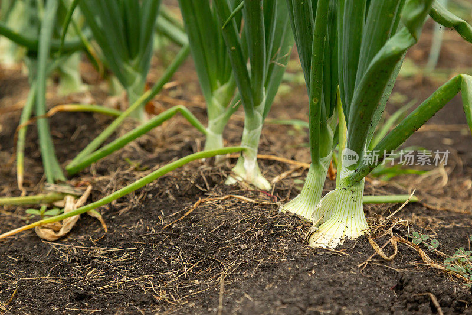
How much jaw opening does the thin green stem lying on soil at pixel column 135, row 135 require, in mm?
13 millimeters.
